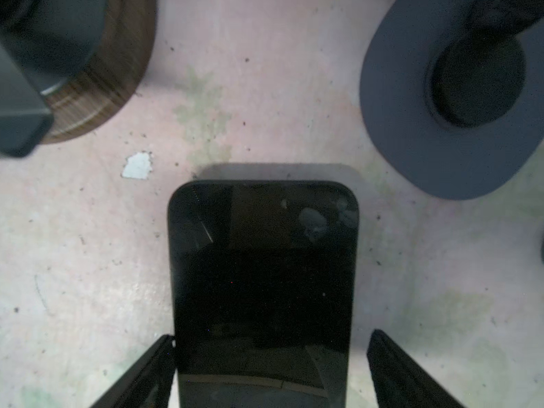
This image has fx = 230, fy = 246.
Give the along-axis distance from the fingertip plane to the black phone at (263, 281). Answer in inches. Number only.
0.2
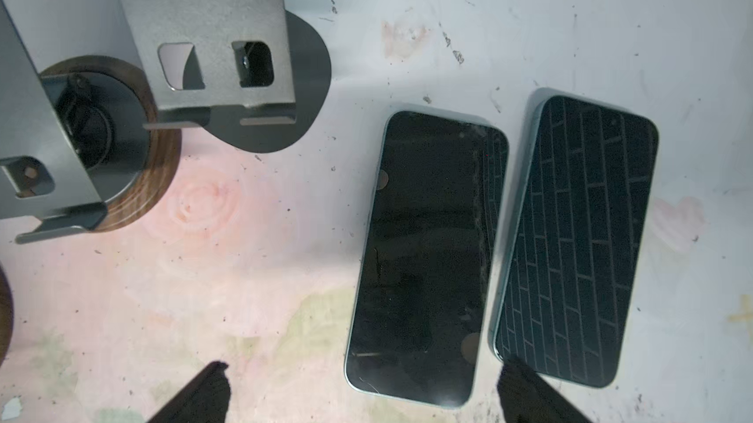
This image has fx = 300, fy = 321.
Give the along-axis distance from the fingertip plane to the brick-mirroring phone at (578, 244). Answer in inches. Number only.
3.0
